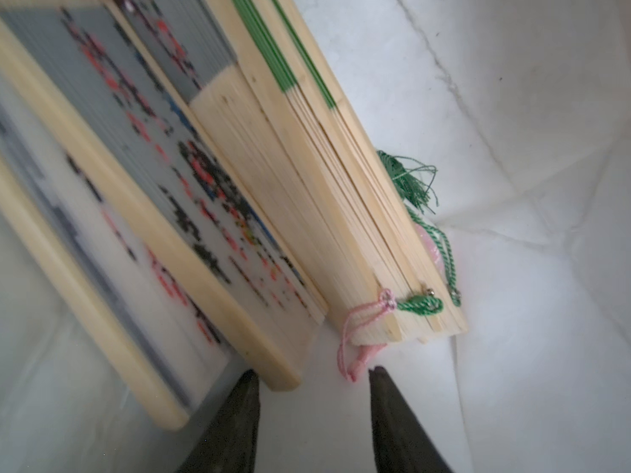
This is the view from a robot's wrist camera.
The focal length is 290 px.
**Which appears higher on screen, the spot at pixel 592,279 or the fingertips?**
In the picture, the spot at pixel 592,279 appears higher than the fingertips.

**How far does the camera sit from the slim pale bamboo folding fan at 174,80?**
From the viewpoint of this photo, the slim pale bamboo folding fan at 174,80 is 88 millimetres away.

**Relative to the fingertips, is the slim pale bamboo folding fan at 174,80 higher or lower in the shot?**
In the shot, the slim pale bamboo folding fan at 174,80 appears higher than the fingertips.

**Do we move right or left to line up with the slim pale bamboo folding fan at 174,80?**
For alignment with the slim pale bamboo folding fan at 174,80, the direction of travel is left.

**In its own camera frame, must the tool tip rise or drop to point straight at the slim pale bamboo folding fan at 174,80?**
To point straight at the slim pale bamboo folding fan at 174,80, the robot's hand shifts in its camera picture up.

